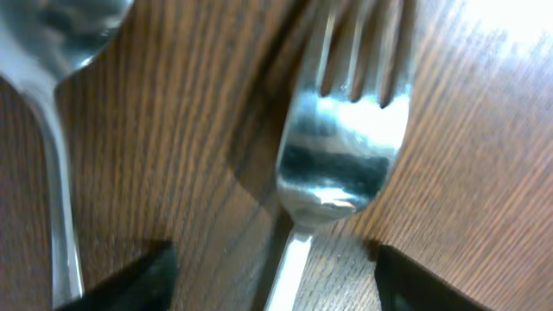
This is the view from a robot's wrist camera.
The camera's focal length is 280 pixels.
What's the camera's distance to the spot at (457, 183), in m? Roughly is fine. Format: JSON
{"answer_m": 0.09}
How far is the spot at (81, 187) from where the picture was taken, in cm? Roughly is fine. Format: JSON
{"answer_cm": 8}
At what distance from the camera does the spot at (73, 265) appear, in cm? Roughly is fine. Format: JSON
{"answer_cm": 10}
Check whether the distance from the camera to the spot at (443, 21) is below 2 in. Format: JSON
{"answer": false}
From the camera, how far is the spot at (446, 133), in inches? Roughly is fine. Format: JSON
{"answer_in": 3}
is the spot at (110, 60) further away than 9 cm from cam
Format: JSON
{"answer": false}
